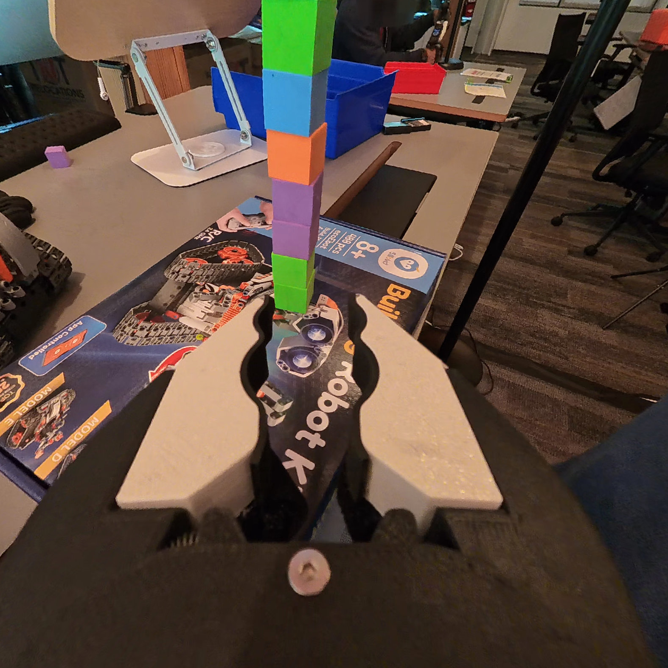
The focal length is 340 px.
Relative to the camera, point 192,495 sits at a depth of 61 millimetres.
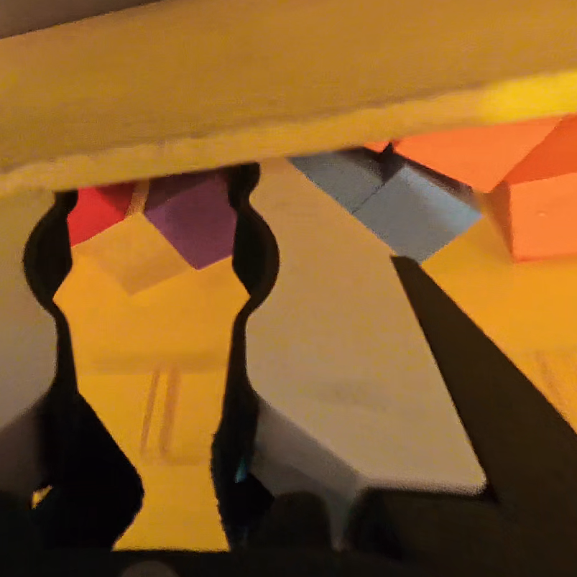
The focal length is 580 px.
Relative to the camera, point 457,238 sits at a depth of 174 millimetres.
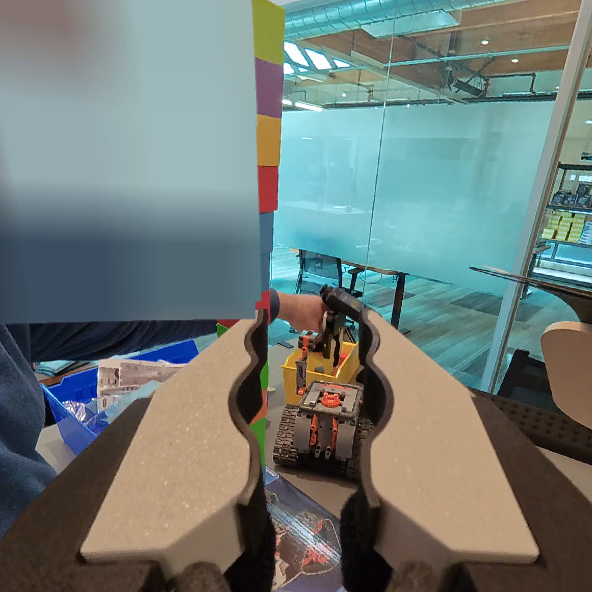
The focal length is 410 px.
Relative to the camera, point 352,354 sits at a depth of 853 millimetres.
